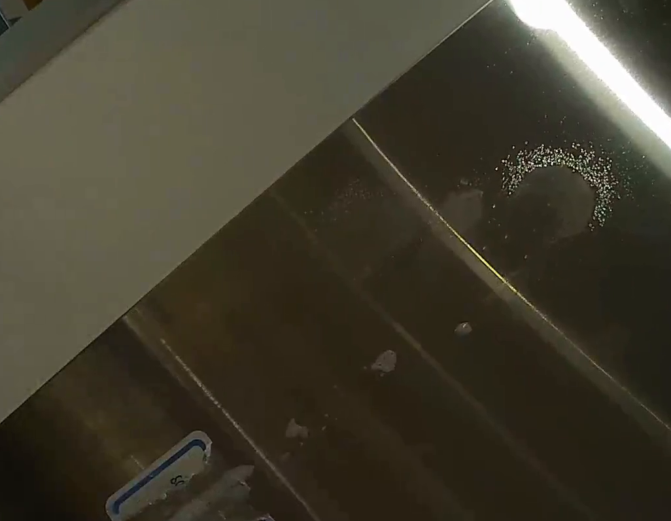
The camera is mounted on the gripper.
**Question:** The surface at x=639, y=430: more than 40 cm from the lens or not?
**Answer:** no

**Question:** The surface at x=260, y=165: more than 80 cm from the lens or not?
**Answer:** no

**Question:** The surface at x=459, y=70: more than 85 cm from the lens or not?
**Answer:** no

